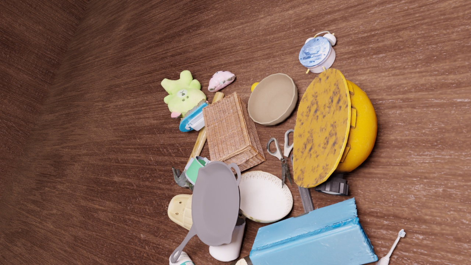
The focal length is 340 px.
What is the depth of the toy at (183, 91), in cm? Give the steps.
Opposite edges: (165, 78), (182, 116)
Actual span ≈ 14.8 cm
Apparent span = sqrt((182 - 165)^2 + (116 - 78)^2) = 42 px
Depth = focal length * actual span / apparent span = 340 * 14.8 / 42 = 119.8 cm
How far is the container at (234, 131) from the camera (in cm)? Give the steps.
Opposite edges: (220, 99), (241, 171)
Actual span ≈ 20.6 cm
Apparent span = sqrt((241 - 220)^2 + (171 - 99)^2) = 75 px
Depth = focal length * actual span / apparent span = 340 * 20.6 / 75 = 93.4 cm
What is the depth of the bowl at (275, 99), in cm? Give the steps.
Opposite edges: (273, 74), (273, 125)
Actual span ≈ 14.1 cm
Apparent span = 125 - 74 = 51 px
Depth = focal length * actual span / apparent span = 340 * 14.1 / 51 = 94.0 cm
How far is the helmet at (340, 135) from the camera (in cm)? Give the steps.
Opposite edges: (327, 69), (326, 180)
Actual span ≈ 23.5 cm
Apparent span = sqrt((327 - 326)^2 + (180 - 69)^2) = 111 px
Depth = focal length * actual span / apparent span = 340 * 23.5 / 111 = 72.0 cm
